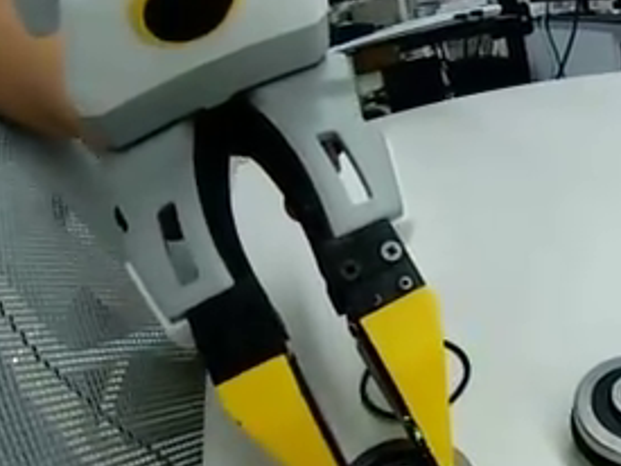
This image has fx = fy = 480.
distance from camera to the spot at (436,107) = 603 mm
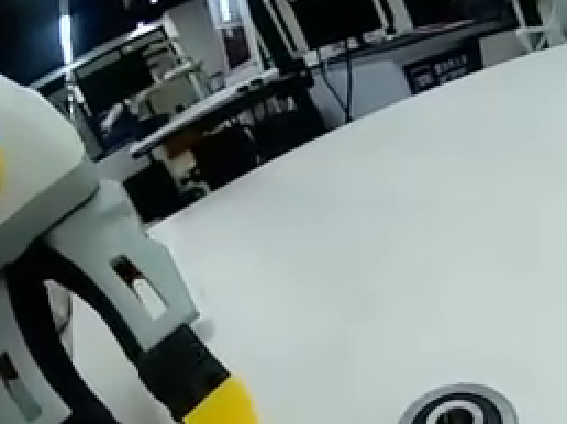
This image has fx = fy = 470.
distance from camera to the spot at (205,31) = 4718 mm
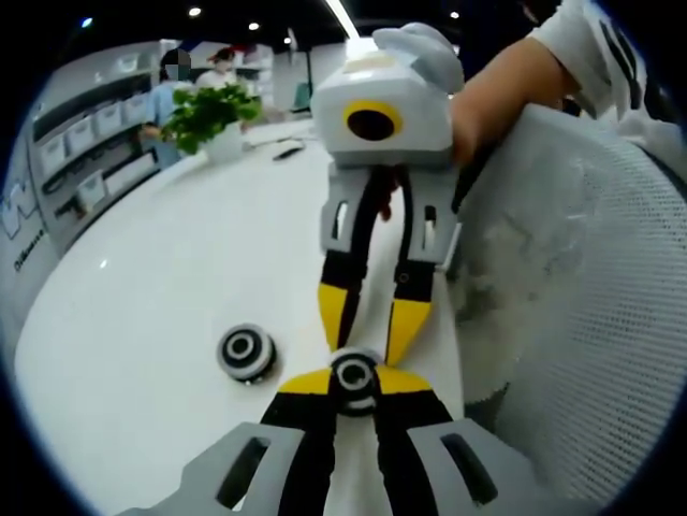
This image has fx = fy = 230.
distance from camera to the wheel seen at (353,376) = 125 mm
